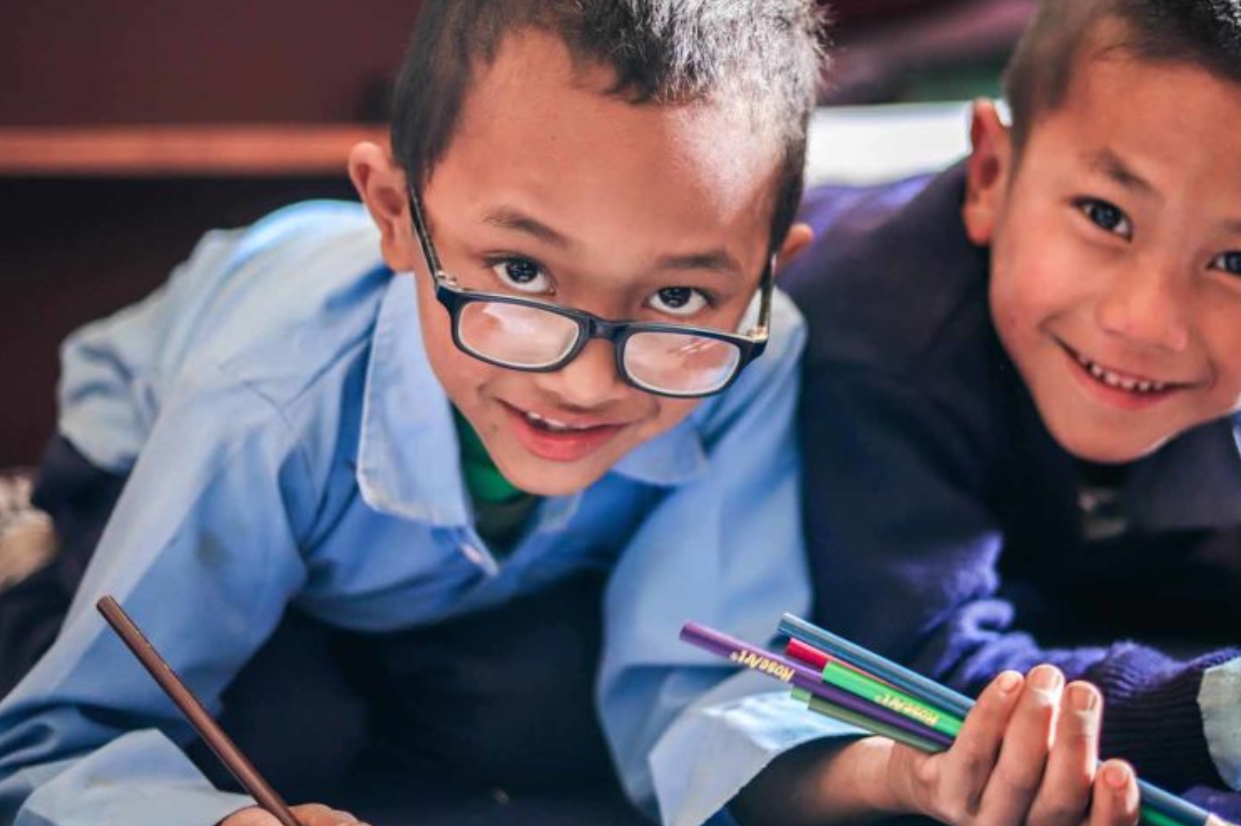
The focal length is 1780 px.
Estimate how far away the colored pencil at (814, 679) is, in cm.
76.0
